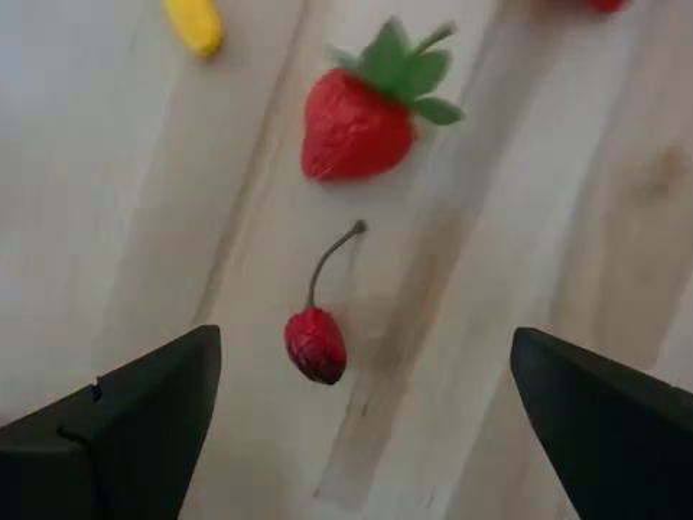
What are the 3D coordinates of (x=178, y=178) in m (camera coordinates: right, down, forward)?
(-0.054, -0.026, 0.146)

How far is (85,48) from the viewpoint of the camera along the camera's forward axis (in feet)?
0.470

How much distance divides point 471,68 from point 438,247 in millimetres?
55

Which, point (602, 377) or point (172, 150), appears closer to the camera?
point (602, 377)

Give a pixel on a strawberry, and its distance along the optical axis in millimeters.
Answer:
[358,123], 122 millimeters

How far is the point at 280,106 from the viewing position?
0.145 m

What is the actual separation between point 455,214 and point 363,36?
6.1 centimetres

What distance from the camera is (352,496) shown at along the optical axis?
0.508ft

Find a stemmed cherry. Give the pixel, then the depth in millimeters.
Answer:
[316, 343], 132 millimeters

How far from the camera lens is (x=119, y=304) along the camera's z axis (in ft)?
0.492

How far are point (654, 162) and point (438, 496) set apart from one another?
125 mm

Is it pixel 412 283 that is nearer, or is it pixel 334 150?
pixel 334 150

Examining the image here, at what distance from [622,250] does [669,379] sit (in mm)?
44

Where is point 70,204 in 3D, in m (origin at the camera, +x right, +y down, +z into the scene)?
(-0.090, -0.018, 0.147)

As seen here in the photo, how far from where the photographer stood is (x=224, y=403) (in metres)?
0.153

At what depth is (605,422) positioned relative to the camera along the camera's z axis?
0.077 metres

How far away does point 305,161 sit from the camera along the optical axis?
135 millimetres

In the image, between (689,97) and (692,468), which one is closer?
(692,468)

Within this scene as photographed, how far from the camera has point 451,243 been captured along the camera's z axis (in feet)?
0.485
